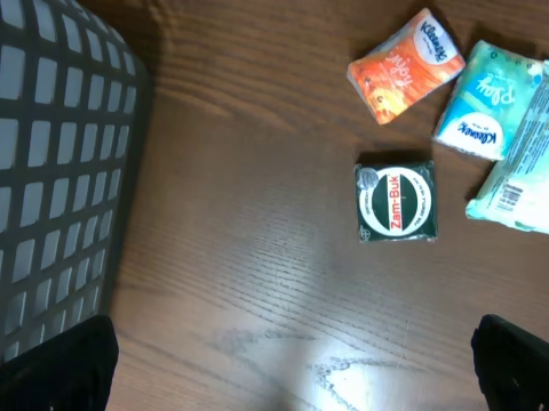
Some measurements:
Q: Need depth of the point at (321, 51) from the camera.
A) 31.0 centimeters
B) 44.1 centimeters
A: A
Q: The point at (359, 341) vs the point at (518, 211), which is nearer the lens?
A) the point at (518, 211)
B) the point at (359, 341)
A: A
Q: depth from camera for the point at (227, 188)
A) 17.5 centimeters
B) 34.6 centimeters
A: B
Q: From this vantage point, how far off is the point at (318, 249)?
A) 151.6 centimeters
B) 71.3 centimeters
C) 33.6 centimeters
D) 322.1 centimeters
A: C
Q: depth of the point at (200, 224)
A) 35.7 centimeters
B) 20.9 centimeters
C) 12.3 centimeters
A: A
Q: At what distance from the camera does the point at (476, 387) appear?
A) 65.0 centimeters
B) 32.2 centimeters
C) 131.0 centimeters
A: B
